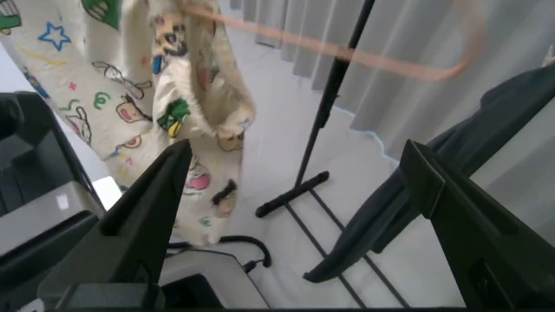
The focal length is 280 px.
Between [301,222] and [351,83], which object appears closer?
[301,222]

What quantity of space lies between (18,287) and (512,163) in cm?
135.6

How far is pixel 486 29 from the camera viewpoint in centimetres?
92.0

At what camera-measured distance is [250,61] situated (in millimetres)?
1825

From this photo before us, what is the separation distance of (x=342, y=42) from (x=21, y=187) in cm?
143.4

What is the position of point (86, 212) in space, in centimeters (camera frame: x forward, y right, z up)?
(35.2, -23.9, -7.0)

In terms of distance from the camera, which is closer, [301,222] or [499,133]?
[499,133]

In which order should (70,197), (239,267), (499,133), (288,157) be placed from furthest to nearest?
1. (288,157)
2. (239,267)
3. (499,133)
4. (70,197)

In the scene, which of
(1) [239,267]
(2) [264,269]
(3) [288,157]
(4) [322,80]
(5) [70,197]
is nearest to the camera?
(5) [70,197]

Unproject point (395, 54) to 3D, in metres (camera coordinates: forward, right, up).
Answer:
(1.226, 0.530, 0.458)

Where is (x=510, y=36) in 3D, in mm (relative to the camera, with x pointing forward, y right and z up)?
(878, 752, 387)

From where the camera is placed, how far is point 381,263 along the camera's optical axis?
114.2cm

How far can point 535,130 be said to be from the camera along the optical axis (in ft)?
2.987

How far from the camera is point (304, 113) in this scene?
1.609 m

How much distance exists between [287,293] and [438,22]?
1.168 m

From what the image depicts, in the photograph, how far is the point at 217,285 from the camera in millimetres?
796

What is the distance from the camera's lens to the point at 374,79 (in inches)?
53.58

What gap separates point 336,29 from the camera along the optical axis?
1.417m

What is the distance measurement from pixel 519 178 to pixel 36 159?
1.373m

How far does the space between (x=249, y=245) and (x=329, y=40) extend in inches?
43.62

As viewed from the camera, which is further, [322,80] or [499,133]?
[322,80]

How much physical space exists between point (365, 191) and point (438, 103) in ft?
1.634

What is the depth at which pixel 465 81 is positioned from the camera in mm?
1045
